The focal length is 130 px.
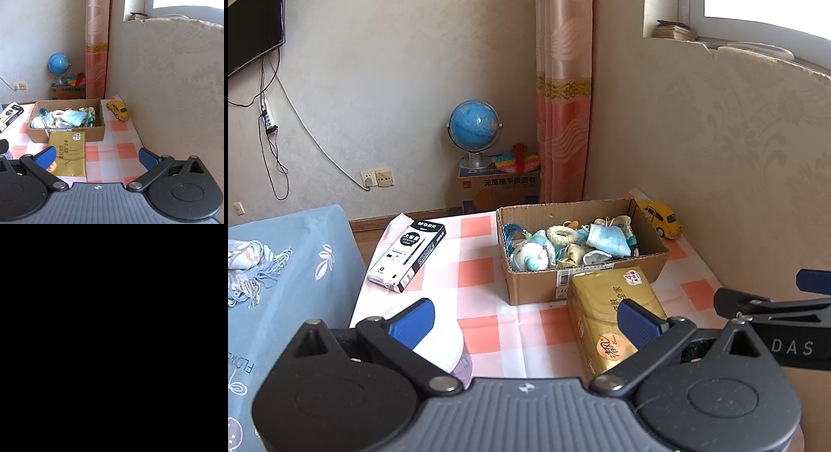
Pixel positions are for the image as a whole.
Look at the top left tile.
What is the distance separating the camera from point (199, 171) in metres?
0.07

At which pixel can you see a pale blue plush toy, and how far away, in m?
(35,123), 0.305 m

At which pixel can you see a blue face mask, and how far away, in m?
(74, 117), 0.336 m

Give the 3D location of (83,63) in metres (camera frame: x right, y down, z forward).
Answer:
(-0.275, -0.491, 1.217)

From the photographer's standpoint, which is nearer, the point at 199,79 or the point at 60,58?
the point at 199,79

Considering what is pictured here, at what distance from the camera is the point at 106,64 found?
2.944 feet

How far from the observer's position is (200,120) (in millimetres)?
181

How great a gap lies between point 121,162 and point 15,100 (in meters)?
1.52

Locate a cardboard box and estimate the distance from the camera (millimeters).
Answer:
(40, 136), 323 millimeters

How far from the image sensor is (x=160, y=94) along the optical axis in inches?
11.90

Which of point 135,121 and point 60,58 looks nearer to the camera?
point 135,121

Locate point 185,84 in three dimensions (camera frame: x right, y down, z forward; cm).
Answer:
(14.2, -5.2, 21.3)

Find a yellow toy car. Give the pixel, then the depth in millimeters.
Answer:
(118,109), 470 millimeters

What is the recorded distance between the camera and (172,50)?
0.24 m

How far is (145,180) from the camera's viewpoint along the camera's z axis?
6.0 cm

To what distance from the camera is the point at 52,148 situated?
0.11 meters

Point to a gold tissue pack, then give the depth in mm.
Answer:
(69,153), 265 mm

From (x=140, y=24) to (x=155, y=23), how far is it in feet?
0.32

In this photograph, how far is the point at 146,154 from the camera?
11.4 cm

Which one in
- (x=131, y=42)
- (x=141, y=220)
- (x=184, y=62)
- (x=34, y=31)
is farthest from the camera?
(x=34, y=31)

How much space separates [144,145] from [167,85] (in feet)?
0.64

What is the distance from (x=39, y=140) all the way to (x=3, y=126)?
0.19 metres

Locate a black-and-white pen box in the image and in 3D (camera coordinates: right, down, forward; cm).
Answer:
(7,117), at (-40.9, 1.7, 38.5)
